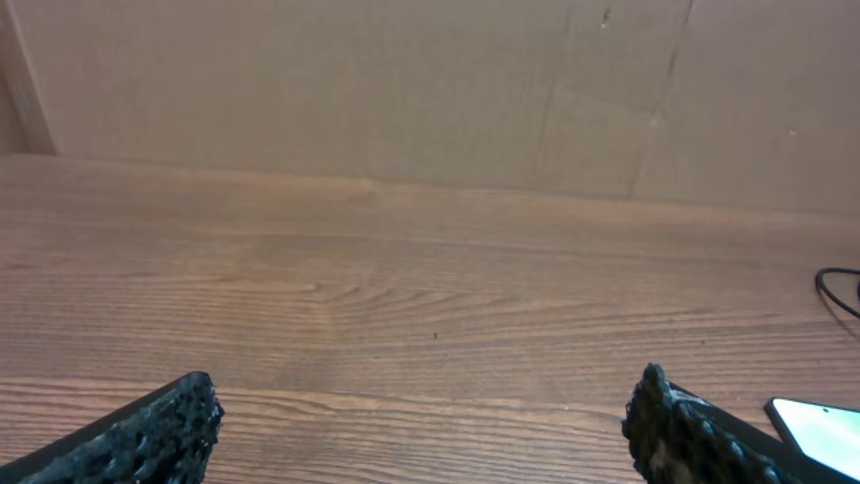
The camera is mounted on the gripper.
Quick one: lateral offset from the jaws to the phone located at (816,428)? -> 0.263 m right, approximately.
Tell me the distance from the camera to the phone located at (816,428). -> I'd say 0.294 m.
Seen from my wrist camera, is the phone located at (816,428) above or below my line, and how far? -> You need 0.171 m down.
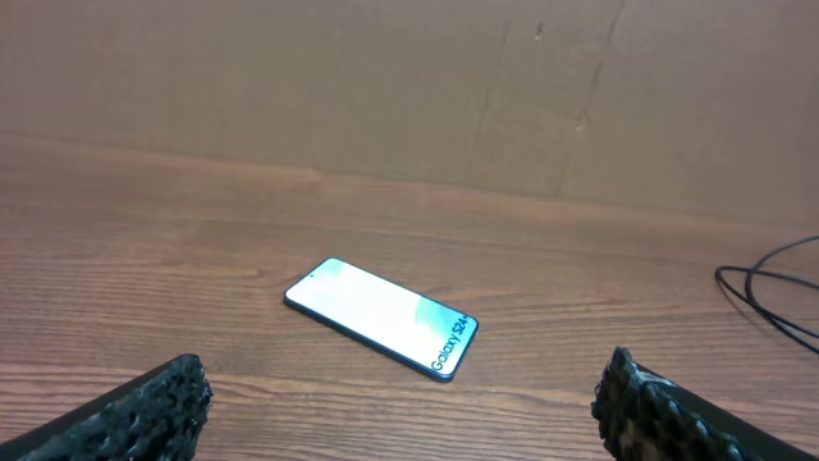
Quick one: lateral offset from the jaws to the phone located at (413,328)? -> 0.003 m right, approximately.
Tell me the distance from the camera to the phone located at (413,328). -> I'd say 0.342 m.
